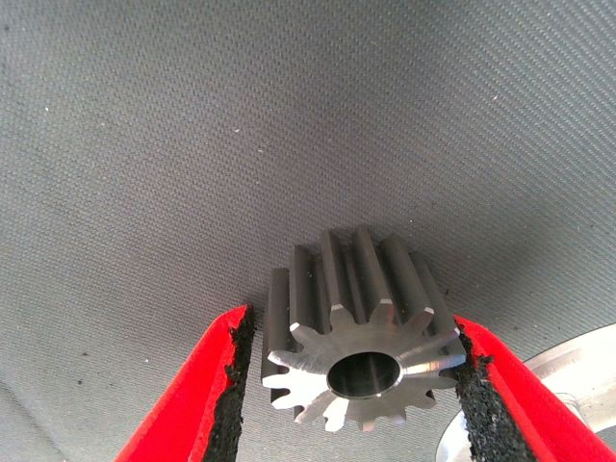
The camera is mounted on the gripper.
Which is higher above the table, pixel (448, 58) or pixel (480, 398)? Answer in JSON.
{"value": "pixel (480, 398)"}
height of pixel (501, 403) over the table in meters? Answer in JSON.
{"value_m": 0.034}
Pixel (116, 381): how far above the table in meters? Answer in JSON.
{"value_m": 0.000}
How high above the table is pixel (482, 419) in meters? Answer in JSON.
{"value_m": 0.032}
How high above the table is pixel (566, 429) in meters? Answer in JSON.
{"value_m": 0.041}
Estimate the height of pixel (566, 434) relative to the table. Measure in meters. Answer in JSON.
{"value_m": 0.042}
